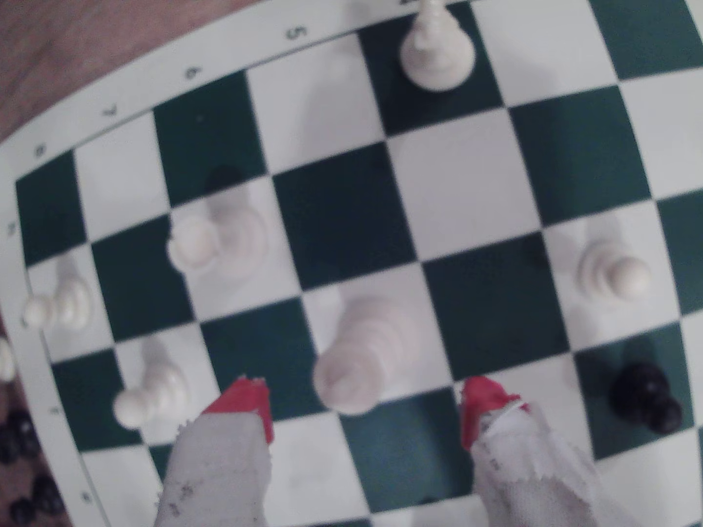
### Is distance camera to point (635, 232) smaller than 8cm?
no

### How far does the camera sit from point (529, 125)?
17.2cm

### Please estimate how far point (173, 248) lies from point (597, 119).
13.0cm

